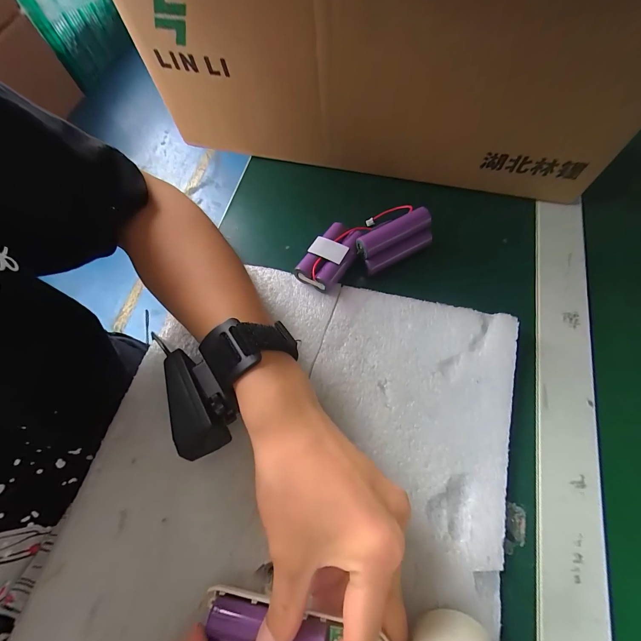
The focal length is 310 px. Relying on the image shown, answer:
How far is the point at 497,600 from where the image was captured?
18.3cm

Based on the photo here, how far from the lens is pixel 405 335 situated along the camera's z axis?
0.243 m

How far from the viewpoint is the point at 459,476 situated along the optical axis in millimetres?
207

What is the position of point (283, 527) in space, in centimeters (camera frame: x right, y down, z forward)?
(-1.8, 10.2, 15.1)

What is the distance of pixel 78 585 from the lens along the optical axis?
0.193 m

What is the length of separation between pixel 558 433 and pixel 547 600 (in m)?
0.102

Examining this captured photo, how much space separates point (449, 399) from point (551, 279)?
7.20 inches

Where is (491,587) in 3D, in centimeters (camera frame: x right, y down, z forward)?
(10.3, 16.1, 18.5)

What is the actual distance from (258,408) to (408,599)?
14.7 centimetres

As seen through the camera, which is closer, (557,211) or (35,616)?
(35,616)

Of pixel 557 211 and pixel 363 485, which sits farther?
pixel 557 211

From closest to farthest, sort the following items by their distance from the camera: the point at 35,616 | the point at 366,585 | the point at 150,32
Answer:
the point at 366,585, the point at 35,616, the point at 150,32

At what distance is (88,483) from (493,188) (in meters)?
0.417

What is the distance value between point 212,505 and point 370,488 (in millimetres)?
120

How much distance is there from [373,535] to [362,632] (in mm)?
42

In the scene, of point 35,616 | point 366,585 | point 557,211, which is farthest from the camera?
point 557,211

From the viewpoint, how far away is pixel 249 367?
17.6 centimetres

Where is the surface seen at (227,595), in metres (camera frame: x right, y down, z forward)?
(-0.054, 0.160, 0.178)

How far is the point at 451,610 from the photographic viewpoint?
17.4cm

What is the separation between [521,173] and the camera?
27.3cm

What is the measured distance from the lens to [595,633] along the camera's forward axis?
181 mm

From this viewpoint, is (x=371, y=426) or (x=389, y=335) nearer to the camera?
(x=371, y=426)

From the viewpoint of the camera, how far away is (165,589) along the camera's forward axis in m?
0.190
